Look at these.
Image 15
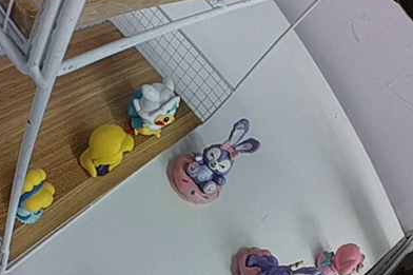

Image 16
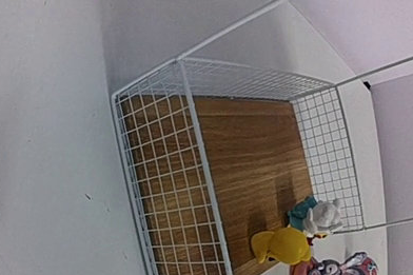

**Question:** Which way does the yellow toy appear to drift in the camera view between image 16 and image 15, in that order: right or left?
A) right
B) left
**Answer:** B)

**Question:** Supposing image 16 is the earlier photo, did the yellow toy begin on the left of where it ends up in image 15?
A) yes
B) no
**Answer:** B)

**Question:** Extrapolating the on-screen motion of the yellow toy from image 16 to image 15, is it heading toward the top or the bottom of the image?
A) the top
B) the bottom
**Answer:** A)

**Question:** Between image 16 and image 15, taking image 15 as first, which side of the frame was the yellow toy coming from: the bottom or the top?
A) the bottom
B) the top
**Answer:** B)

